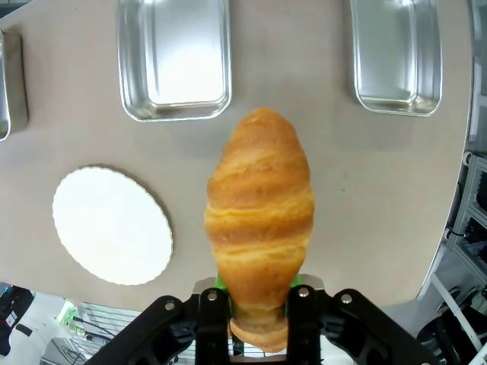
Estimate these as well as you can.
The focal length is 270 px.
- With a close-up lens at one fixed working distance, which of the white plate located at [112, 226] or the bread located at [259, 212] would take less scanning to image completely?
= the bread
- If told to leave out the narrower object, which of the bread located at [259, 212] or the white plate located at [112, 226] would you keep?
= the white plate
